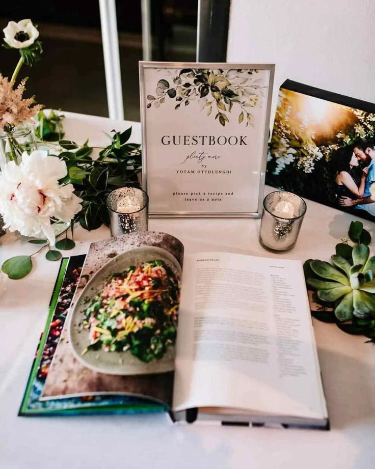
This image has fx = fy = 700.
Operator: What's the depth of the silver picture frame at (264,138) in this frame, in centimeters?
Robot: Approximately 114.5 centimeters
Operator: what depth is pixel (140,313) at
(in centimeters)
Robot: Approximately 95.5 centimeters
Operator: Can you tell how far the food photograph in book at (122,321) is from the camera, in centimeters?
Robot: Approximately 95.0 centimeters
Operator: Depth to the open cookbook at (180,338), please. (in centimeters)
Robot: Approximately 96.8 centimeters
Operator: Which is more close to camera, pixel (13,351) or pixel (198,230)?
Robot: Pixel (13,351)
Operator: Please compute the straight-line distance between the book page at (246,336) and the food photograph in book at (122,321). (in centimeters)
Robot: Approximately 17.2 centimeters
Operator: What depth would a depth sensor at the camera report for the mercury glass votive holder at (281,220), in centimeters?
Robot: Approximately 109.9 centimeters
